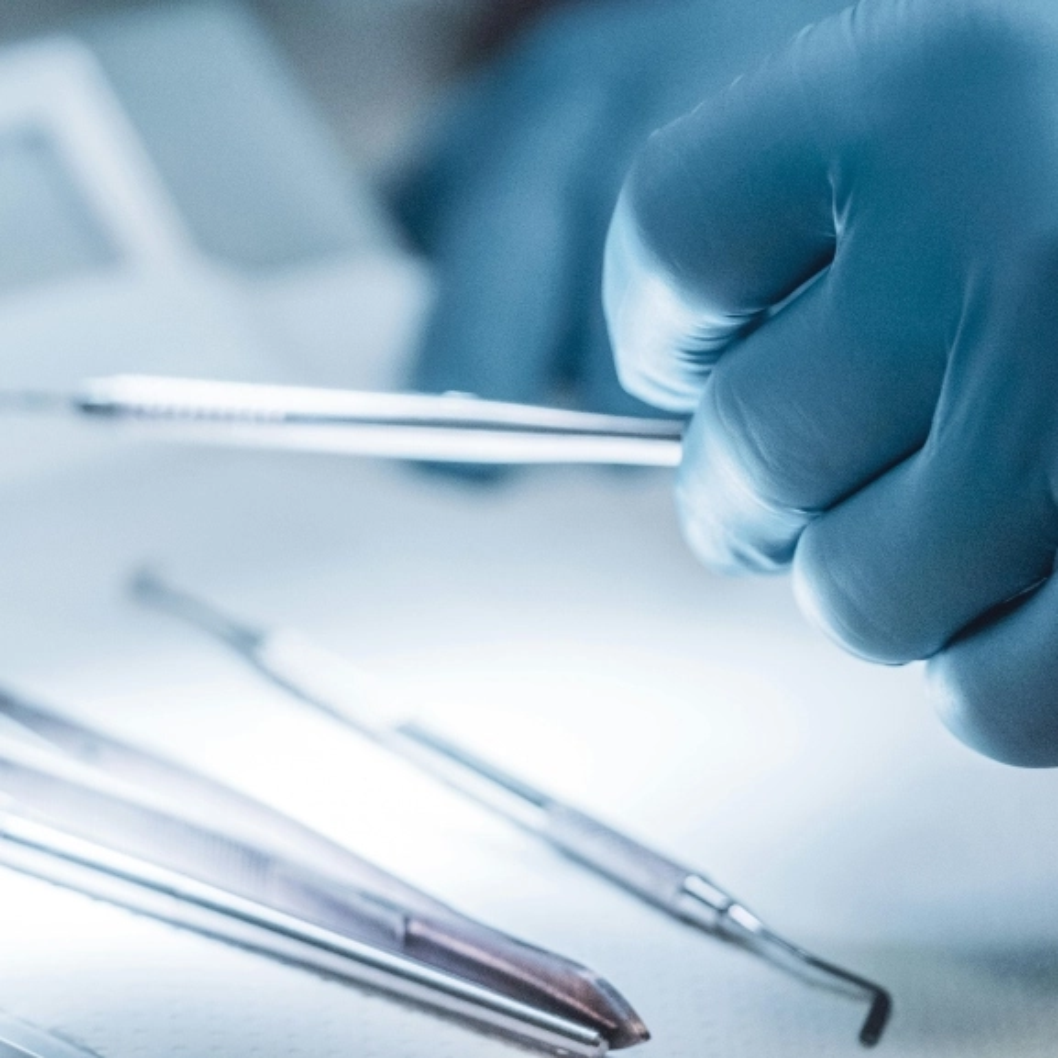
Depth to the metal dental instrument at (506, 791), please.
a: 16.1 centimeters
b: 23.2 centimeters
c: 33.4 centimeters
=> c
Tell me if the spot at pixel (928, 534) is beyond 40 centimeters from the camera.
a: Yes
b: No
=> b
How do the spot at pixel (987, 780) and the spot at pixel (972, 61) compare, which is closer to the camera?
a: the spot at pixel (987, 780)
b: the spot at pixel (972, 61)
=> b
